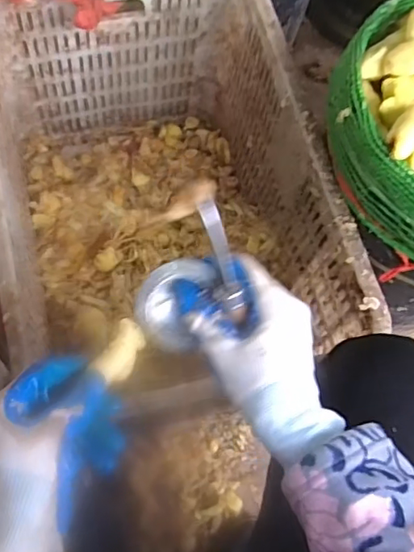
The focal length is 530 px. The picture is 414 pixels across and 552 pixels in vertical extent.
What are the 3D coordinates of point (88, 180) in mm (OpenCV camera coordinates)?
(-188, -147, 839)

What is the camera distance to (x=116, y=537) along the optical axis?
2.105 ft

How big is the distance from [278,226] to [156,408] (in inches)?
11.74

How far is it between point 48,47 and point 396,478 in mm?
663

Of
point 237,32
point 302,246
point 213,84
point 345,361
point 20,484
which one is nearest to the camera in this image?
point 20,484

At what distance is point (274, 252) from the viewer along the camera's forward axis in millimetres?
705

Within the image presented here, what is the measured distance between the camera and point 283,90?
635 mm

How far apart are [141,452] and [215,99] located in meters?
0.554

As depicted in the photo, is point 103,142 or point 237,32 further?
point 103,142

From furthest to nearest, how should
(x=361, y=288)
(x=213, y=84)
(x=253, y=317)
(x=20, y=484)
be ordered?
(x=213, y=84) > (x=361, y=288) > (x=253, y=317) > (x=20, y=484)

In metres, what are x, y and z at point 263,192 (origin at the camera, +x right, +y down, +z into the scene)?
(0.074, -0.111, 0.749)

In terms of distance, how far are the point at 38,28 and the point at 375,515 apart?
666 millimetres

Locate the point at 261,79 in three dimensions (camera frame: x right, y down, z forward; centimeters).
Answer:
(6.4, -23.9, 69.3)

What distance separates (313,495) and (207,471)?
0.427 meters

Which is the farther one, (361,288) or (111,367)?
(361,288)

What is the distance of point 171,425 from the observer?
0.727 m

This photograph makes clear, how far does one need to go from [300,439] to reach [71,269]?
0.491 metres

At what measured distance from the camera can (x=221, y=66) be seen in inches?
32.35

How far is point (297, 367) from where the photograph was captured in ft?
1.157

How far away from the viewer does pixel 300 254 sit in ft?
2.203

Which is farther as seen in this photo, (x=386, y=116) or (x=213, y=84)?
(x=213, y=84)

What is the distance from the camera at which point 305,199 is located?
2.068ft

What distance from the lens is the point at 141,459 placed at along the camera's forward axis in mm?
694
